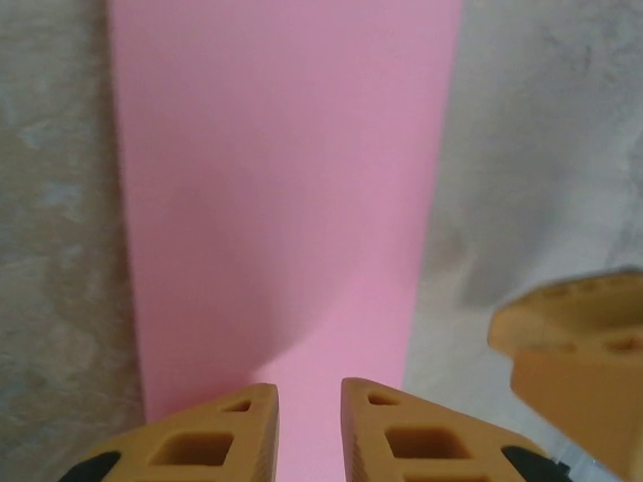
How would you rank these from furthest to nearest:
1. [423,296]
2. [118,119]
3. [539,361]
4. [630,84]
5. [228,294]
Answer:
[630,84] → [423,296] → [539,361] → [228,294] → [118,119]

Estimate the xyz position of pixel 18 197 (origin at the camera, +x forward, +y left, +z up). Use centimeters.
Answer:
(6.3, 4.5, 0.7)

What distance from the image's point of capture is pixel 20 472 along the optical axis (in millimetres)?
75

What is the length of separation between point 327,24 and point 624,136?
0.261 metres

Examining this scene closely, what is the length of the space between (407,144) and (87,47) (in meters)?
0.086

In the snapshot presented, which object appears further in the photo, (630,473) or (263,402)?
(630,473)

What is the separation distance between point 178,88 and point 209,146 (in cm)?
1.2

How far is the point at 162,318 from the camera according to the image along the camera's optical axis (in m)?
0.086

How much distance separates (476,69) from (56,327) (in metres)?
0.133

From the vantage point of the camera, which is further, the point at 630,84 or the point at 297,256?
the point at 630,84

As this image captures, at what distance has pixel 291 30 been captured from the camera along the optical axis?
0.286ft

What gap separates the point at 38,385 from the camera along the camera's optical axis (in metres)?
0.073

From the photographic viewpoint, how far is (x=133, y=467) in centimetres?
5.9

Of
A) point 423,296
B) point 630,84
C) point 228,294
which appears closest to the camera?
point 228,294

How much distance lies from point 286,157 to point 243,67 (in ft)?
0.069

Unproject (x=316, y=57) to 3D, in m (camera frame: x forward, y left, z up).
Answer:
(0.093, 0.001, 0.039)

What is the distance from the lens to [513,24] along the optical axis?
146mm

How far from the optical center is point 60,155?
0.213 ft

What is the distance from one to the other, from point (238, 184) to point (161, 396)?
4.8cm

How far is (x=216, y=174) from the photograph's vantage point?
85 millimetres

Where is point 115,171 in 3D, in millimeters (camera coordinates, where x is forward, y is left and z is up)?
(71, 34, 12)

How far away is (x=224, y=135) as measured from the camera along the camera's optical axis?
0.084m

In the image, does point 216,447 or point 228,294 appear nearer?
point 216,447
